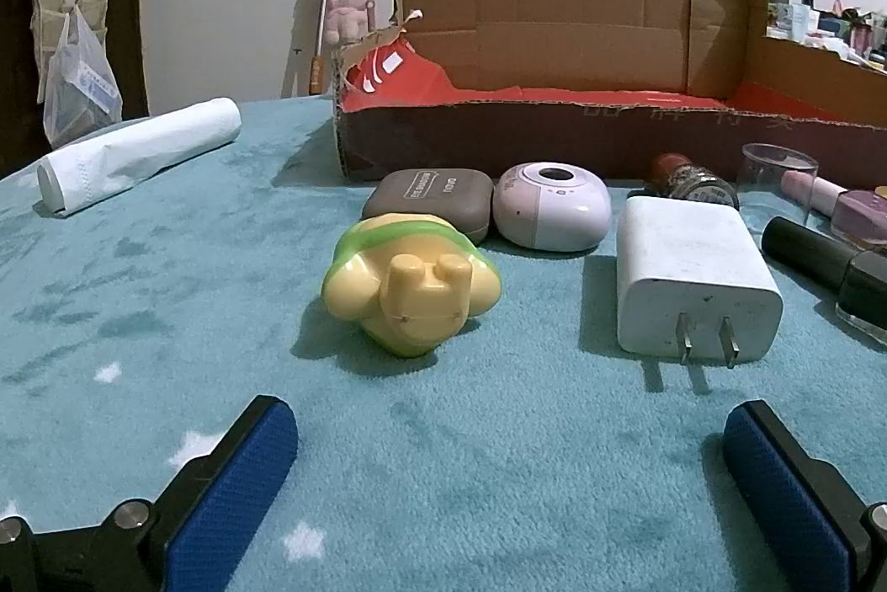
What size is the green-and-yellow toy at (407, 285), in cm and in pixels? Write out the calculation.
Real size ≈ 3.5 cm
Edges: (375, 340), (447, 222)
Size in pixels = √((447 − 375)² + (340 − 222)²) = 138 px
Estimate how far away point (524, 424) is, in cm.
11.3
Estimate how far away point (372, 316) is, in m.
0.125
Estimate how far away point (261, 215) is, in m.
0.218
